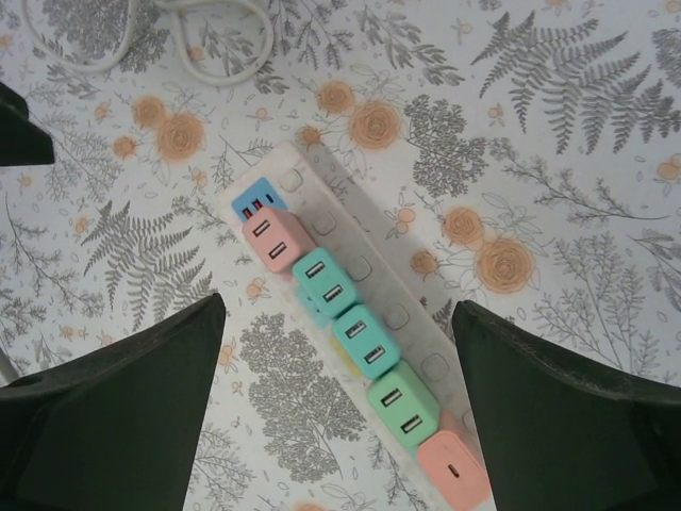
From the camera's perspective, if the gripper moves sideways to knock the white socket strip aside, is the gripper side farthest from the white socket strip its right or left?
left

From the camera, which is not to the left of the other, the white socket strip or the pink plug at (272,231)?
the white socket strip

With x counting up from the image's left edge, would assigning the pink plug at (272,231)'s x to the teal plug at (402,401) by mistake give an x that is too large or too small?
too small

